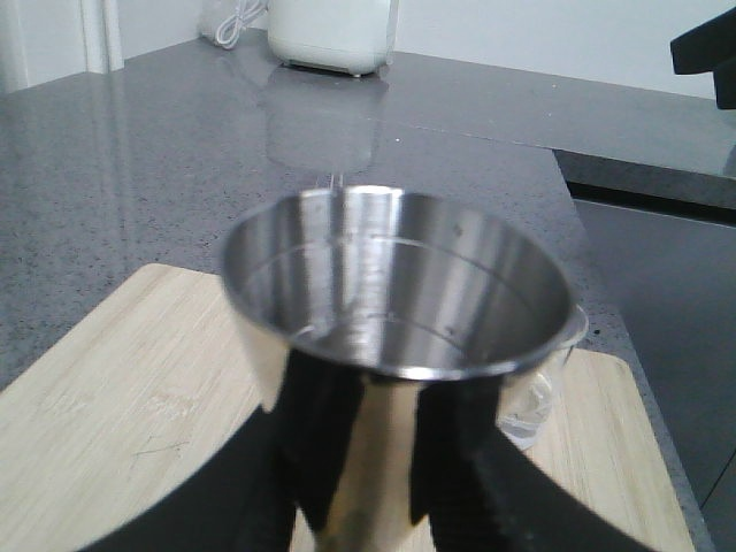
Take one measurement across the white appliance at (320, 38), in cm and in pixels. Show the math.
Real size: about 21.1 cm
Opposite edges: (268, 38), (393, 38)
Size in the image = 393 - 268 = 125 px
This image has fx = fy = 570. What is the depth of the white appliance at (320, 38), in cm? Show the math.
Distance from the camera = focal length * real size / size in the image = 570 * 21.1 / 125 = 96.2 cm
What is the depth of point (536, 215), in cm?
52.5
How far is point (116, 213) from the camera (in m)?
0.43
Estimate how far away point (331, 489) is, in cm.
7.9
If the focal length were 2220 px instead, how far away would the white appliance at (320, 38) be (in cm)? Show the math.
Distance from the camera = focal length * real size / size in the image = 2220 * 21.1 / 125 = 374.7 cm
